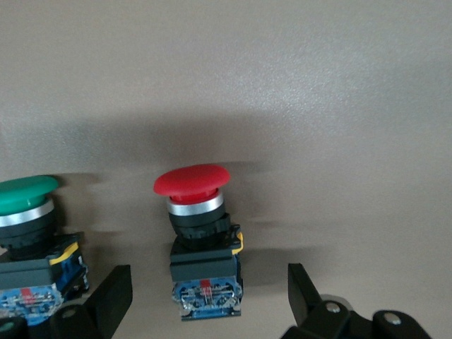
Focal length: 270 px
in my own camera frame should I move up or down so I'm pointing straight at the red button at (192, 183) Up, toward the red button at (192, 183).
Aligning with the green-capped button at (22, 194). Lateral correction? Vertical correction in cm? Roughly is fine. 10 centimeters left and 5 centimeters up.
